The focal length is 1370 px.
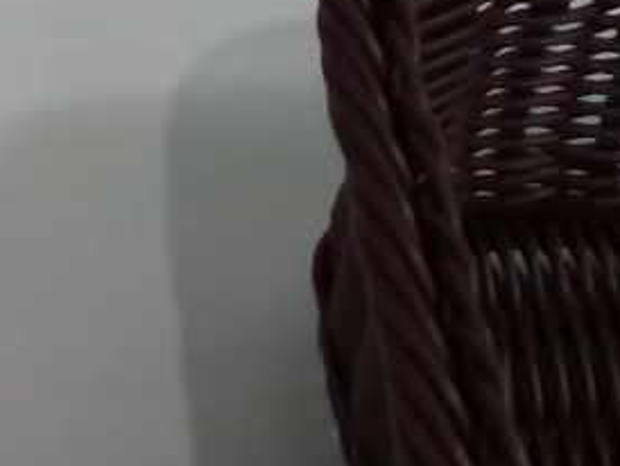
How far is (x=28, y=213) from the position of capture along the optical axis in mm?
383

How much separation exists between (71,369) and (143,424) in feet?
0.079

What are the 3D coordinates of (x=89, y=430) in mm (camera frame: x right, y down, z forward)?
(-57, 51, 356)

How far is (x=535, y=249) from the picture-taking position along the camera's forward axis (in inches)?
15.48

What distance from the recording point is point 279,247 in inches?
15.38

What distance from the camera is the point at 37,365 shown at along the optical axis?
36.2 cm

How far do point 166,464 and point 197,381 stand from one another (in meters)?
0.024

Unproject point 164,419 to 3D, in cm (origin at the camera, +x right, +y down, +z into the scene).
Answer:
(-3.8, 4.8, 36.0)

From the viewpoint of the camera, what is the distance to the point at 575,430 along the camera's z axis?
1.206ft

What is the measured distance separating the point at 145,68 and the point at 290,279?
0.268ft

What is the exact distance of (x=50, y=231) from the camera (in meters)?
0.382

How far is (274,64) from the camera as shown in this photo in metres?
0.423

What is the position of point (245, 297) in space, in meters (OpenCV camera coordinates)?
(-0.018, 0.018, 0.381)

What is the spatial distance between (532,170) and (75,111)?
132 mm

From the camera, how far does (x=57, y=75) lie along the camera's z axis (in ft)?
1.339

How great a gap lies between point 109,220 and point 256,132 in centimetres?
5.4

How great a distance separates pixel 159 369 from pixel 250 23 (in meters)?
0.121

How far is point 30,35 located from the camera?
414 mm
